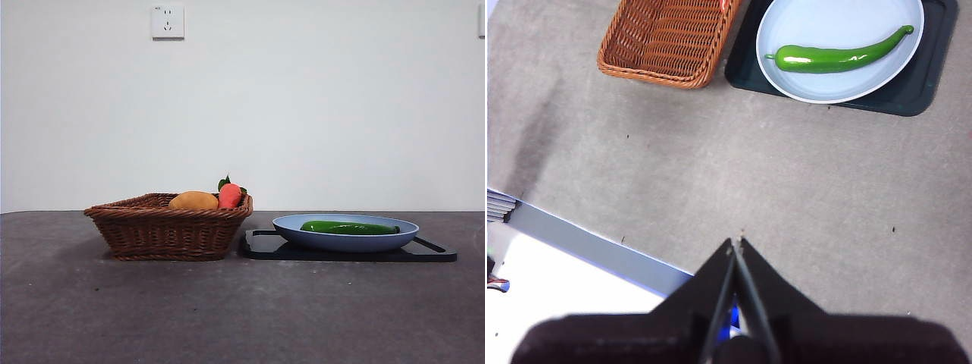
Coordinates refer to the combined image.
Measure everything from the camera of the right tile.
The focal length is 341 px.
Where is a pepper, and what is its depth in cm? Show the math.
Position in the image: (837, 58)
Opposite edges: (776, 64), (896, 45)
Apparent size = √((896 − 776)² + (64 − 45)²) = 121 px
Actual size ≈ 14.1 cm
Distance = focal length × actual size / apparent size = 341 × 14.1 / 121 = 39.7 cm
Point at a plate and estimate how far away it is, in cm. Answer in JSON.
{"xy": [790, 31], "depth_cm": 46.4}
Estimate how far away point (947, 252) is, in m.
0.348
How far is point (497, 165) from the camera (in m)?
0.611
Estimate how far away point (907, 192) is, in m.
0.376
